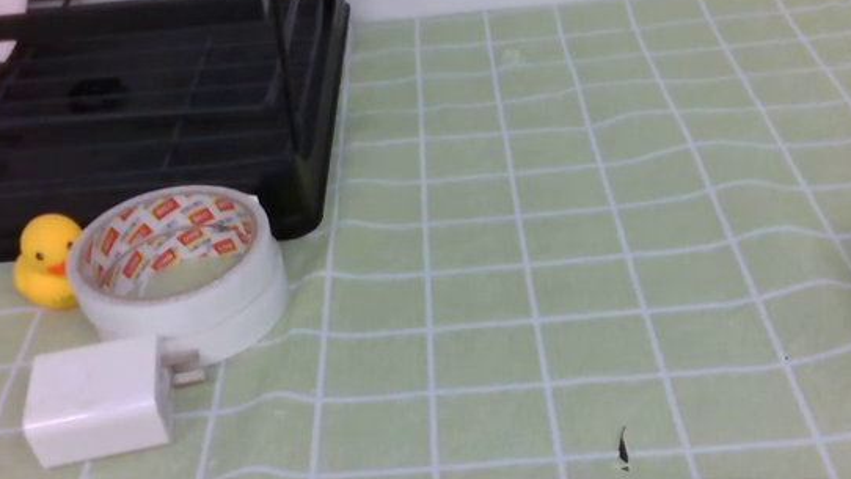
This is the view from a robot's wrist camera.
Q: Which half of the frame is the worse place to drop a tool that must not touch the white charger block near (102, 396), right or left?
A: left
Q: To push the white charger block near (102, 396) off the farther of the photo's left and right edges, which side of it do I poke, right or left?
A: left
